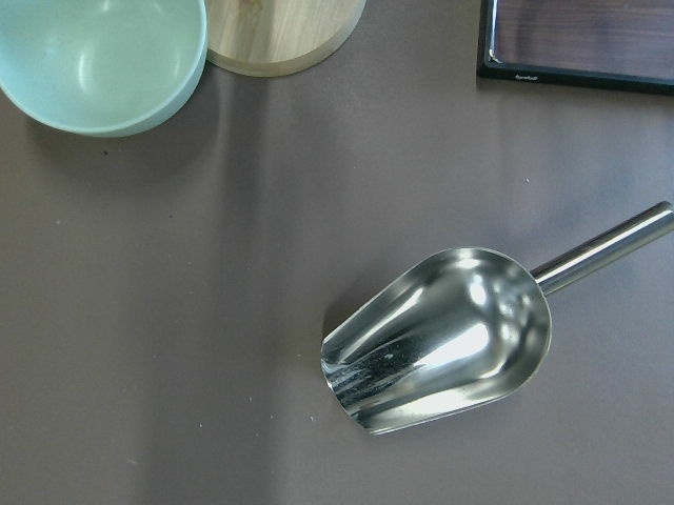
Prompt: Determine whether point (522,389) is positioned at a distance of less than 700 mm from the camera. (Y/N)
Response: Y

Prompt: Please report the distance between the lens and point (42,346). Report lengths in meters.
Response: 0.332 m.

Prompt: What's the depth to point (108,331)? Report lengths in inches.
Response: 13.1 in, roughly.

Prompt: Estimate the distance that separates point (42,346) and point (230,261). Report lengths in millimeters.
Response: Around 139 mm.

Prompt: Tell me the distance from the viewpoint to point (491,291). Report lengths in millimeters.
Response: I'd say 311 mm.

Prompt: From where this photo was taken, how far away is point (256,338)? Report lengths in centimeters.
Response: 33.5 cm or so.

